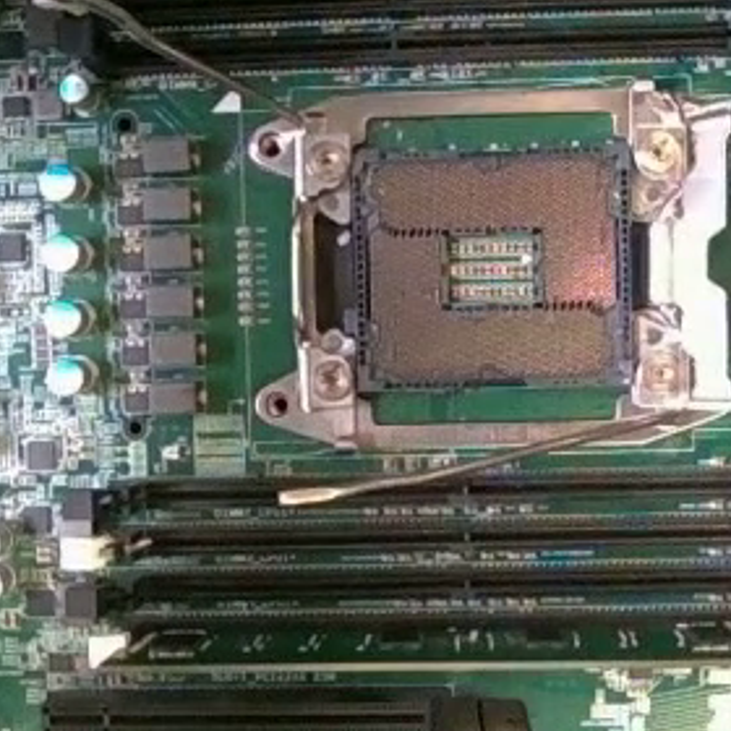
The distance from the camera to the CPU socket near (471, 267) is 21.9 cm.
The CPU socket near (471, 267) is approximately 5.7 cm in width.
